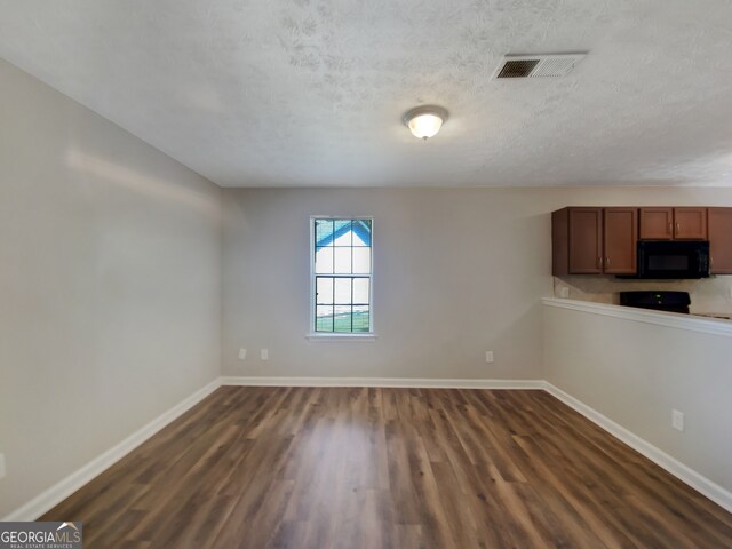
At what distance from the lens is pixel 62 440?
1.85m

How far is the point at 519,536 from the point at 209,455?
6.92 ft

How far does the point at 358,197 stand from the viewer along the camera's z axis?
379 centimetres

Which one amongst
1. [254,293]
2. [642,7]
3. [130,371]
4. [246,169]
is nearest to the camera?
[642,7]

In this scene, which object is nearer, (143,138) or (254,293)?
(143,138)

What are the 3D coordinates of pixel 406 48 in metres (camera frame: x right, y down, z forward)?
(0.20, -1.10, 1.47)

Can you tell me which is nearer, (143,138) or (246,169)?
(143,138)

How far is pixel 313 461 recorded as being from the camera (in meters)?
2.21

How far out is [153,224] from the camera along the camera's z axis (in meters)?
2.65

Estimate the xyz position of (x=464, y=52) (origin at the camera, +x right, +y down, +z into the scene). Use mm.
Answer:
(486, -1093, 1485)

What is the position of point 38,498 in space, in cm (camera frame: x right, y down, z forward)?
(-184, 126, 170)

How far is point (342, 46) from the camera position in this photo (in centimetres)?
145

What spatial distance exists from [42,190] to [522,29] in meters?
2.68

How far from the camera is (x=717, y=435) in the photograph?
6.20 feet

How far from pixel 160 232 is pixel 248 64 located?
1.84 meters

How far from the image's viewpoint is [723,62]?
1546mm

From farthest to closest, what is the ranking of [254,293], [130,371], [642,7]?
[254,293] > [130,371] > [642,7]

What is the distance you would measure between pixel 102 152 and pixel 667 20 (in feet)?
10.8

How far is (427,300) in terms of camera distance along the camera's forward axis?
3.77 m

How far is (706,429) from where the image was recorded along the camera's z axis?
6.41 feet

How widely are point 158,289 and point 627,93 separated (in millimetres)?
3745

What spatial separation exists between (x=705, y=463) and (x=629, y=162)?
8.26ft

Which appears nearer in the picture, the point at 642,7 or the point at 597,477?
the point at 642,7
